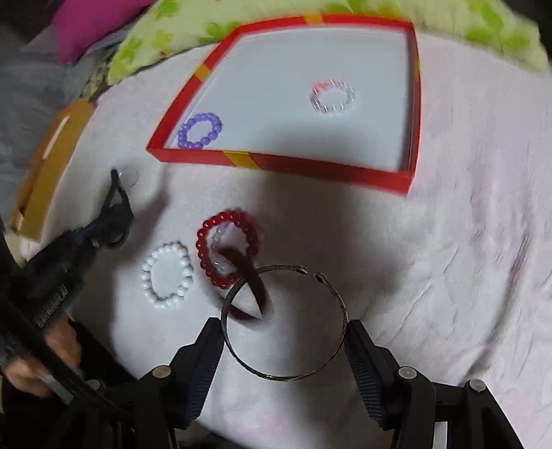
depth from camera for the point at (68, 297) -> 12.6 cm
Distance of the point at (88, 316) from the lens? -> 26.1 cm
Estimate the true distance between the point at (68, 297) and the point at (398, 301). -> 24.0 cm
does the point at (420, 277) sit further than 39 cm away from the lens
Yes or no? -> no
